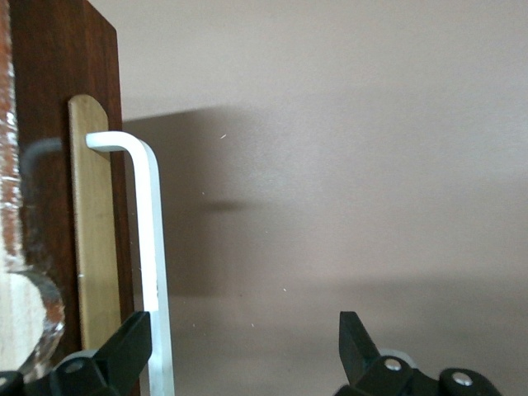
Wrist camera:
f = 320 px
Q: How far must I translate sideways so my jaws align with the white handle (cm)? Round it. Format: JSON Positive means right.
A: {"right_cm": -7}
